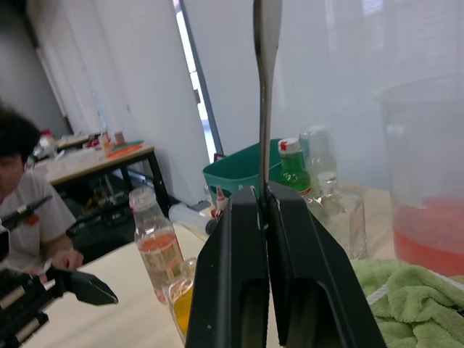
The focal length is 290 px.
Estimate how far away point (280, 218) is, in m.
0.070
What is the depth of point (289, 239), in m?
0.064
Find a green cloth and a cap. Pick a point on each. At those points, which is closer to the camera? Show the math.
Green cloth: pixel (416, 304), depth: about 30.8 cm
Cap: pixel (288, 145), depth: about 52.0 cm
Compare the depths: 30.8 < 52.0
Answer: green cloth
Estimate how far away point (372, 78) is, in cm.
71.9
